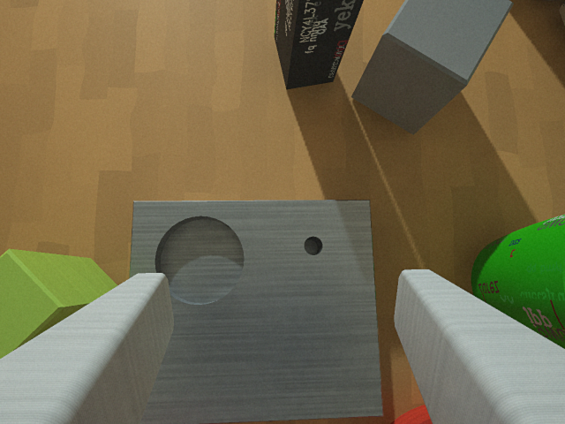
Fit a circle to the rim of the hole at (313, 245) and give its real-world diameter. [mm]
about 7 millimetres
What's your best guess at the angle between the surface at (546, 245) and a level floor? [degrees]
about 88 deg
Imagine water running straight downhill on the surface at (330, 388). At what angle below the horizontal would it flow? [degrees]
about 0 deg
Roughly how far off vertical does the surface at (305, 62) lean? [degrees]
about 0 deg
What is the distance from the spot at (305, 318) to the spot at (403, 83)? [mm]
about 93 millimetres
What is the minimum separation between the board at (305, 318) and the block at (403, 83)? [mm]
about 41 millimetres
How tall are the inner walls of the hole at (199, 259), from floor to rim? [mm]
about 8 millimetres
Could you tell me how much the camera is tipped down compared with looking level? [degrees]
about 79 deg
